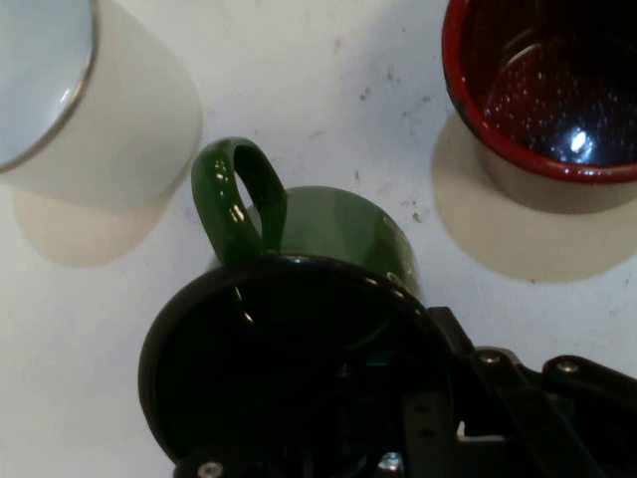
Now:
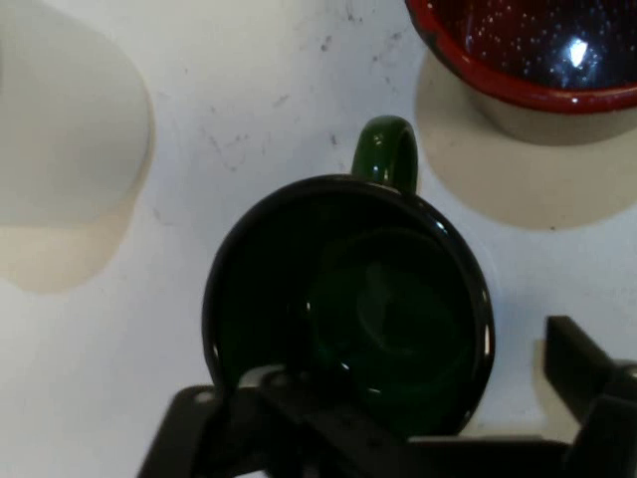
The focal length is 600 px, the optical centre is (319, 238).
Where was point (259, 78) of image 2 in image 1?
[301, 112]
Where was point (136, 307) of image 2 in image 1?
[154, 293]
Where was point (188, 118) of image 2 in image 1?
[233, 135]
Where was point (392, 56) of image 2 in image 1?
[420, 114]
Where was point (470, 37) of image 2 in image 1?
[488, 110]
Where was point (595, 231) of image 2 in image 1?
[569, 290]
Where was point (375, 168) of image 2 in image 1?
moved
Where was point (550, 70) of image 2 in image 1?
[552, 148]
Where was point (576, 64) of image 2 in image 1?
[574, 148]
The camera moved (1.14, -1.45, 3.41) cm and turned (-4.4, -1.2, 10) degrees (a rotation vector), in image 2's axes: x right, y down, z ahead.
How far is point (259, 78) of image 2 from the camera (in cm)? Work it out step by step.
Match in image 1: (301, 112)
Lens distortion: small
Corrected for the turn = (301, 112) rotated by (4.4, 1.2, -10) degrees = (287, 67)
Parallax in x = 287 - 259 = 28 px
Pixels from centre = 287 - 319 = -32 px
Depth = (focal length * move right - pixels from centre * move ahead) / parallax = (600 * 1.14 - (-32) * 3.41) / 28 = (684 - (-109.12)) / 28 = 793.12 / 28 = 28.3 cm
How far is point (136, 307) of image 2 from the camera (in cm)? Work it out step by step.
Match in image 1: (154, 293)
Lens distortion: small
Corrected for the turn = (154, 293) rotated by (4.4, 1.2, -10) degrees = (176, 273)
Parallax in x = 176 - 136 = 40 px
Pixels from centre = 176 - 319 = -143 px
Depth = (focal length * move right - pixels from centre * move ahead) / parallax = (600 * 1.14 - (-143) * 3.41) / 40 = (684 - (-487.63)) / 40 = 1171.63 / 40 = 29.3 cm
